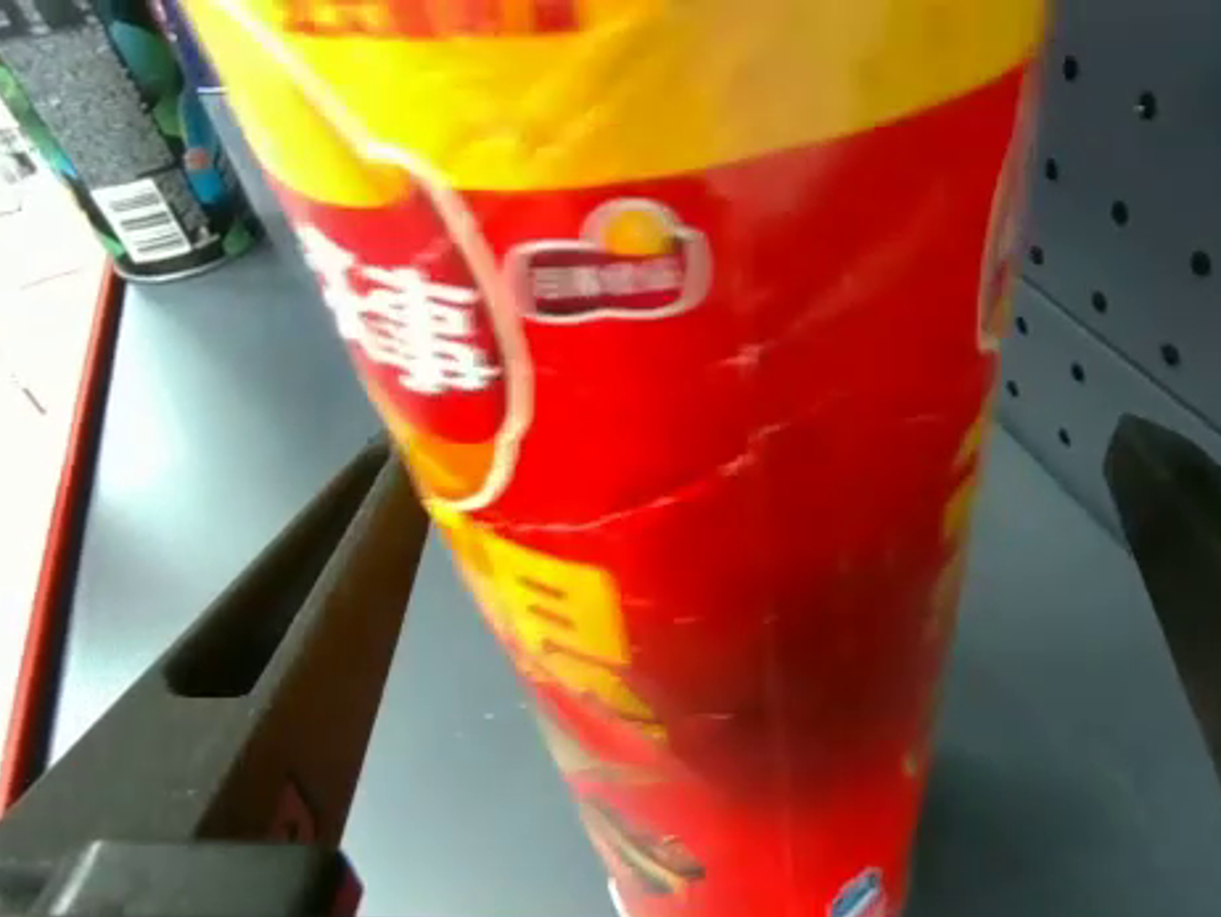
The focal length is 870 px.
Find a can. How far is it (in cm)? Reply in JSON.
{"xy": [75, 54], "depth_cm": 32.7}
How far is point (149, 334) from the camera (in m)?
0.356
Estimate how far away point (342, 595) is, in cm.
9.0
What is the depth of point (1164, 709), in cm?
20.1
